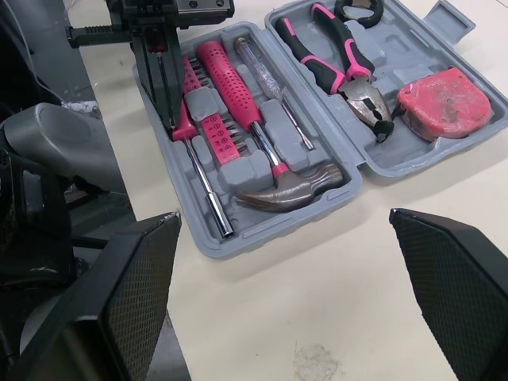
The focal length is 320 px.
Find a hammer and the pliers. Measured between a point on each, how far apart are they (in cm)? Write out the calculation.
Hammer: pixel (295, 192), depth ≈ 21.2 cm
Pliers: pixel (363, 98), depth ≈ 24.4 cm
Offset across the image ≈ 9.3 cm
Depth offset = 24.4 - 21.2 = 3.2 cm
Total distance = √(offset across the image² + depth offset²) = √(9.3² + 3.2²) = 9.8 cm
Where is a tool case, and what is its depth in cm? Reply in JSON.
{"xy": [408, 48], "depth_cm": 27.9}
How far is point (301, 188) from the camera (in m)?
0.213
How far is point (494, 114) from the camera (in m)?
0.231
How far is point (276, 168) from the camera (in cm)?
22.4
